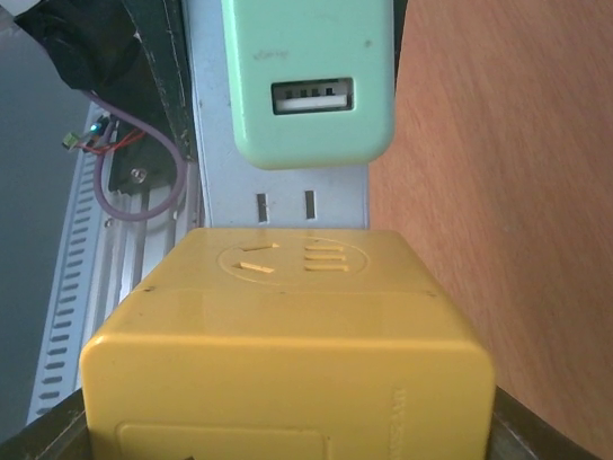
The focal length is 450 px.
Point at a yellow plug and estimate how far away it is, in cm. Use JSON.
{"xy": [286, 363], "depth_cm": 6.1}
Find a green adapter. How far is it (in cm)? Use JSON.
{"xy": [307, 19], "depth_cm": 8.2}
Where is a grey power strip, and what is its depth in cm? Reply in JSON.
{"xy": [245, 196], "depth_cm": 11.4}
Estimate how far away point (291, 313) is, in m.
0.07
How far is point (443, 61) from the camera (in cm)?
35.6
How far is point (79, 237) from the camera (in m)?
0.41
